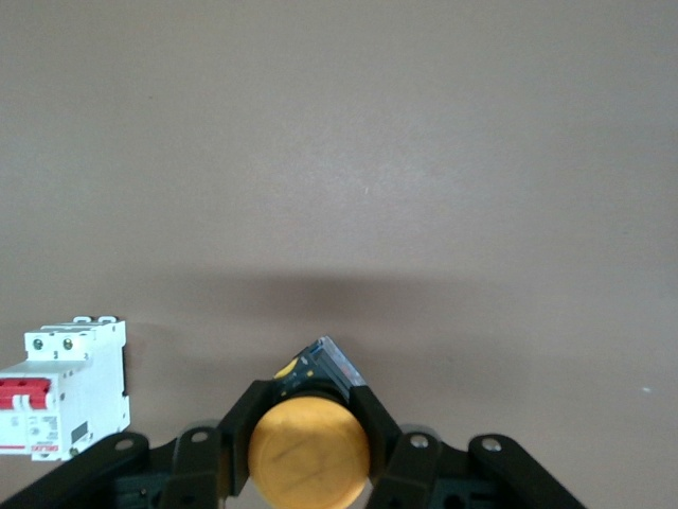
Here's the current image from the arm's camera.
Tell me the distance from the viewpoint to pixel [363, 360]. about 10.7 in
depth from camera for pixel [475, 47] about 10.2 in
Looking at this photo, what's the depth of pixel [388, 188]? about 10.4 in
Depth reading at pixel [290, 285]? about 10.6 in
